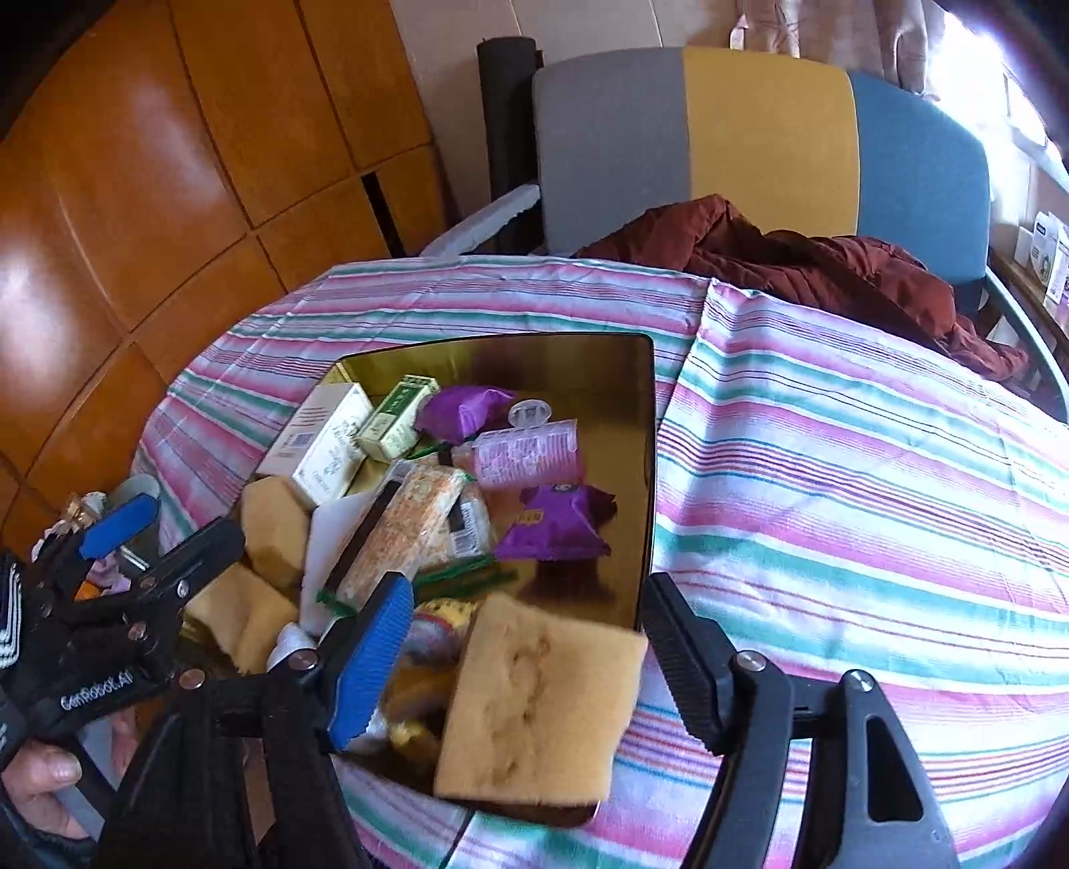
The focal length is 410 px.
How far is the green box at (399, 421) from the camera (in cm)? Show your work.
Actual size ≈ 8.0 cm
Edges: (370, 458), (434, 379)
Apparent size = sqrt((434 - 370)^2 + (458 - 379)^2) = 102 px
Depth = focal length * actual size / apparent size = 410 * 8.0 / 102 = 32.2 cm
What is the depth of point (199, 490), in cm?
36.3
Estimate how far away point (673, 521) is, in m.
0.238
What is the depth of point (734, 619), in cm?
18.3
